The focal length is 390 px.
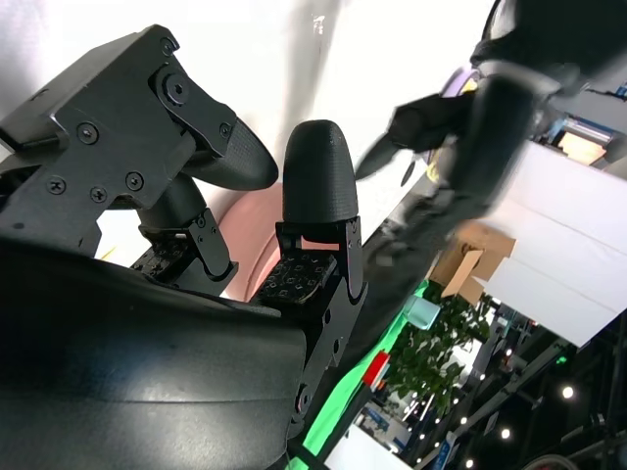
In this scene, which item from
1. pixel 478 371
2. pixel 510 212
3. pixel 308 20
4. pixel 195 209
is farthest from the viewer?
pixel 478 371

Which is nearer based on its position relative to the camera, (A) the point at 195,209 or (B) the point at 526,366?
(A) the point at 195,209

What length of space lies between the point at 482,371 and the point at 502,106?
563.3cm

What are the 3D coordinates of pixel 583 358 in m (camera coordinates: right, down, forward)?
(3.113, 1.417, 4.446)

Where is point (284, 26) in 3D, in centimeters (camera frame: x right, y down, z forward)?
(-2.1, -14.0, 25.5)

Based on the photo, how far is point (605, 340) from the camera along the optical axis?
4.216 meters

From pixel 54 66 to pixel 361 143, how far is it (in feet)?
1.194

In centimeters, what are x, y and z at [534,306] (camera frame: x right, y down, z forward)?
(130.5, 41.7, 229.2)

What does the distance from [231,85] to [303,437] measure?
91.8cm

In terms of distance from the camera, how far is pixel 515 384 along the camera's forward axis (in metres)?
4.993

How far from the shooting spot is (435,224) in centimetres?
27.7

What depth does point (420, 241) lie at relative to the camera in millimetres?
287

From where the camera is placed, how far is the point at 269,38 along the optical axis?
0.812 feet

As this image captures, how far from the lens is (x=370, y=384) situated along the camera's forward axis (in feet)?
3.833

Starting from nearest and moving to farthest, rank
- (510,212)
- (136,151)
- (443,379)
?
1. (136,151)
2. (510,212)
3. (443,379)

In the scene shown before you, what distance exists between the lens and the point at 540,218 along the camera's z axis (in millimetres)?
1983

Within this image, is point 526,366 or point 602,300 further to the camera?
point 526,366

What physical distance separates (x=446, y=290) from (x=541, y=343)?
135.98 inches

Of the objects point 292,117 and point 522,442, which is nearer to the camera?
point 292,117

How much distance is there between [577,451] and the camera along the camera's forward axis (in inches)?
154.70

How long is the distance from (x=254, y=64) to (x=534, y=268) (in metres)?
2.300

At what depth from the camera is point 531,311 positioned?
2.318 m

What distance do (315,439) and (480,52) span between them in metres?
0.997
